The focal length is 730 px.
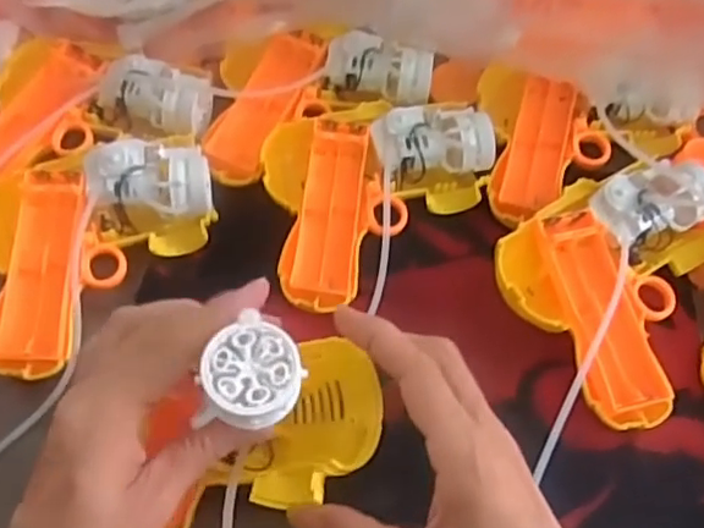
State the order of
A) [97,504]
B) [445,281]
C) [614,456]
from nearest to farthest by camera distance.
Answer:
[97,504] → [614,456] → [445,281]

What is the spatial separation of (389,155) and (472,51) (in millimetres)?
108

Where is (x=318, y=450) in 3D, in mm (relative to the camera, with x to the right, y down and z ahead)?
(-14, 79, 306)

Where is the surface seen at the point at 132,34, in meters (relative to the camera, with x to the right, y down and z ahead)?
(-0.140, -0.147, 0.464)

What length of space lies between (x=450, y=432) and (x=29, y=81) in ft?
1.154

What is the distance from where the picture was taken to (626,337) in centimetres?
37.7

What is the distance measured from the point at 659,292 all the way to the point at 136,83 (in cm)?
32.8

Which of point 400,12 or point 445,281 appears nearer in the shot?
point 445,281

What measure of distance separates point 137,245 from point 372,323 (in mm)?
183

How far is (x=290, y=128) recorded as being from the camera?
43.6 cm

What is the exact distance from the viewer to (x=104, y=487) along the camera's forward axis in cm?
26.1

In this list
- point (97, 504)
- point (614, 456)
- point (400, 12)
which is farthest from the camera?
point (400, 12)

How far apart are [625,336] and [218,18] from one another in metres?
0.316

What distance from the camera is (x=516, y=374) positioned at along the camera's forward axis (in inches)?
15.37

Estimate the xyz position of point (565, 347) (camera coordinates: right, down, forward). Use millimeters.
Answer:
(113, 45, 386)

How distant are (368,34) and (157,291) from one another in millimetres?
211

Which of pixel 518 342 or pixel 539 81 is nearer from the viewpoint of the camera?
pixel 518 342

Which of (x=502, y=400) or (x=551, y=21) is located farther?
(x=551, y=21)

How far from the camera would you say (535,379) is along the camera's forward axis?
38.5 centimetres

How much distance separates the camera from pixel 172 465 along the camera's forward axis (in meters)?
0.276

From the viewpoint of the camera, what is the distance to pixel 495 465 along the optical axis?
263 millimetres

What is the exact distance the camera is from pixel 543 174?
1.433 ft

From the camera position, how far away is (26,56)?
0.468m
